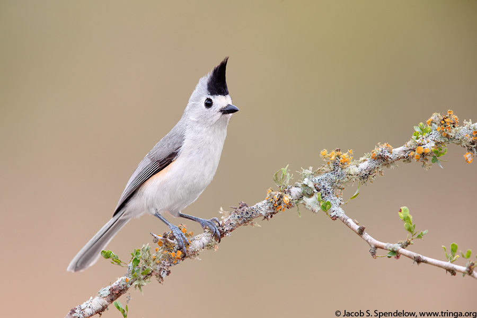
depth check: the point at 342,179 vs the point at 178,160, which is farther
the point at 178,160
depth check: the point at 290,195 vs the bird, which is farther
the bird
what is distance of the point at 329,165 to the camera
26.1 cm
